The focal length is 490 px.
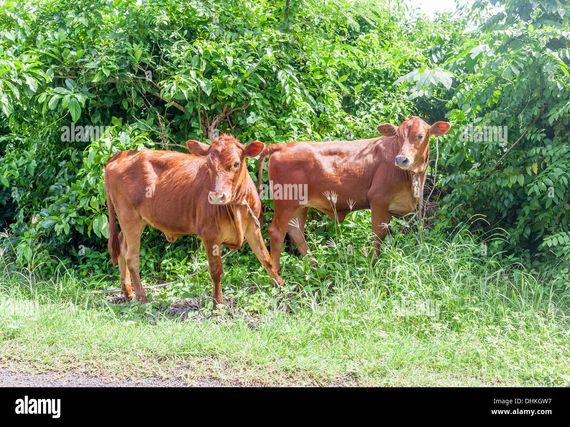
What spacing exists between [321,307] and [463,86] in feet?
14.5

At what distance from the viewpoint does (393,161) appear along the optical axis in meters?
5.78

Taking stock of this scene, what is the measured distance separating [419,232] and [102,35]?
495 cm

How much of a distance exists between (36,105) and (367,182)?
15.4ft

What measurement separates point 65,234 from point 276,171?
3.23 metres

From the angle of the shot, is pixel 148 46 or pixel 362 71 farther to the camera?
pixel 362 71

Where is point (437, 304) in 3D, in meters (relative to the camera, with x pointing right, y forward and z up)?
(1.51, 4.81, -0.90)

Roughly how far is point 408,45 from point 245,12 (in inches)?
187

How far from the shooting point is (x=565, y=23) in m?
5.62

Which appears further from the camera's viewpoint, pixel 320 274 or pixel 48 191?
pixel 48 191

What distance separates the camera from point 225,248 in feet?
22.9

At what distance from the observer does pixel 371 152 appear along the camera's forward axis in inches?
234

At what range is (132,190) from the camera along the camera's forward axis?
5.59m

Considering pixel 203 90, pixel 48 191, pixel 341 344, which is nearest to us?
pixel 341 344

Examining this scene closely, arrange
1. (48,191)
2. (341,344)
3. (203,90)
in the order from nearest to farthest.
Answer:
1. (341,344)
2. (203,90)
3. (48,191)

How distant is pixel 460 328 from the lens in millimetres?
4603

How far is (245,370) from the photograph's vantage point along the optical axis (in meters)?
3.97

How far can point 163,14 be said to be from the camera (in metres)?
6.53

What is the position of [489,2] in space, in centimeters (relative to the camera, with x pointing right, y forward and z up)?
(246, 586, 254)

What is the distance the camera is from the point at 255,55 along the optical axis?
22.6 feet

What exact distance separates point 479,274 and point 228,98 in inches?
152

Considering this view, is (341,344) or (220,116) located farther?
(220,116)

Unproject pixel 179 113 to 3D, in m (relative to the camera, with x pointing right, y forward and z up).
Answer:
(-1.56, 7.19, 1.48)
